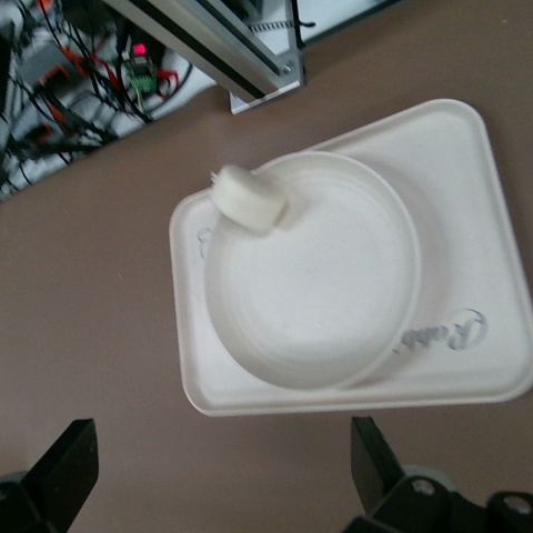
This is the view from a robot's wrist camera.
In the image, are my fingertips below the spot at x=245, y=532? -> no
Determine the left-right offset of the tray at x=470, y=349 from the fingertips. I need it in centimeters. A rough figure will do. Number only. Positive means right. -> 16
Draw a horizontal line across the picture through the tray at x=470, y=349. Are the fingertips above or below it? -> below
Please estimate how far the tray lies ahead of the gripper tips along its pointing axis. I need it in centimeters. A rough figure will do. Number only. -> 13
